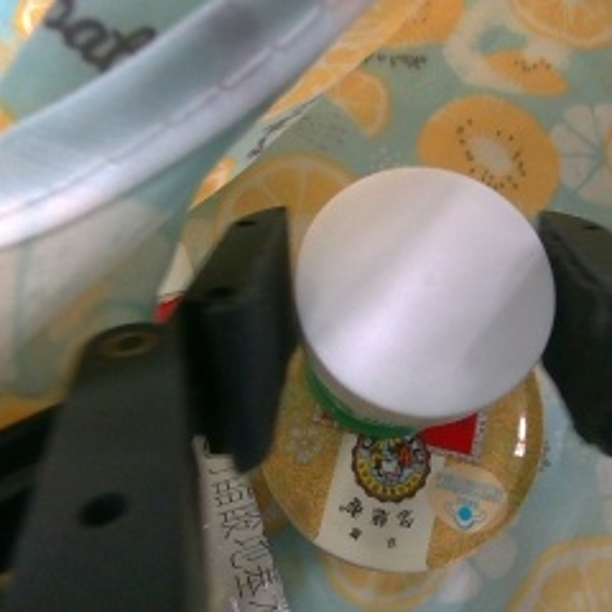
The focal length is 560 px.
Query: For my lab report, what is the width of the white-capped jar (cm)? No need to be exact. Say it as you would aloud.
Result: four centimetres
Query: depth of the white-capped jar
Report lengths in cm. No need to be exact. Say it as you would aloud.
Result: eight centimetres
